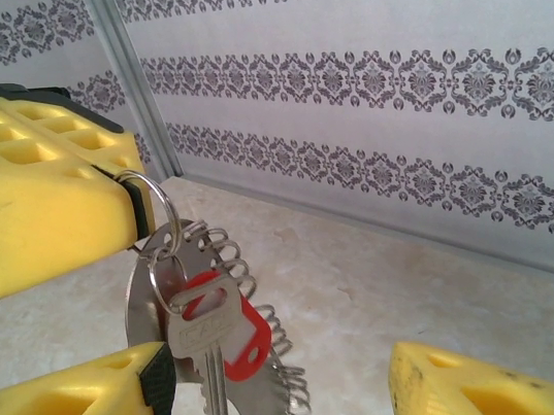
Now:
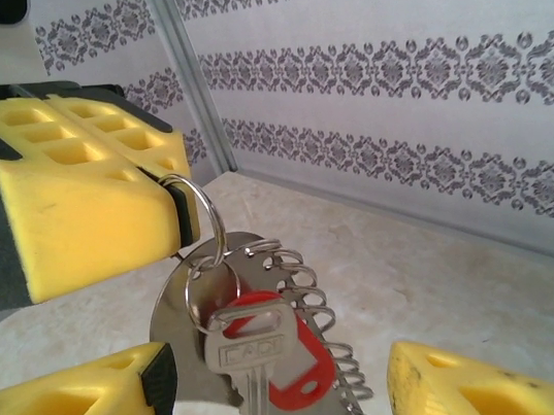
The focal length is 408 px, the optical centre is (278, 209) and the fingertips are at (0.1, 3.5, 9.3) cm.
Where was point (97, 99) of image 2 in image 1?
[45, 101]
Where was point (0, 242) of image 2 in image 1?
out of view
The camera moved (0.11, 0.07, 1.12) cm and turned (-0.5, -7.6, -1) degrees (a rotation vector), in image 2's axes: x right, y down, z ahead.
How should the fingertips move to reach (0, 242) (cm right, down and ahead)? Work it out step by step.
Same point in image 1: out of view, so can't triangulate
Depth ≈ 9.5 cm
Right of the camera = (x - centre x) * depth / focal length = (0 - 278) * 9.5 / 408 = -6.5 cm
Down from the camera = (y - centre y) * depth / focal length = (242 - 209) * 9.5 / 408 = 0.8 cm
Offset = (right, down, depth) - fingertips = (-6.5, 0.8, 9.5) - (0.1, 3.5, 9.3) = (-6.6, -2.7, 0.2) cm
Would the fingertips close on that exact spot? no
